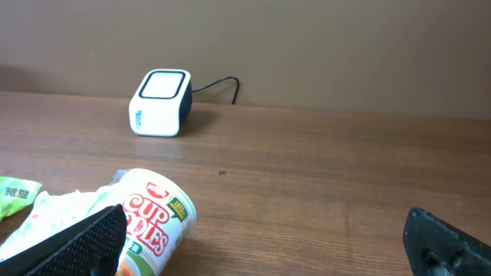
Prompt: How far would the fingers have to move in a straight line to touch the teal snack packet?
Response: 15.6 in

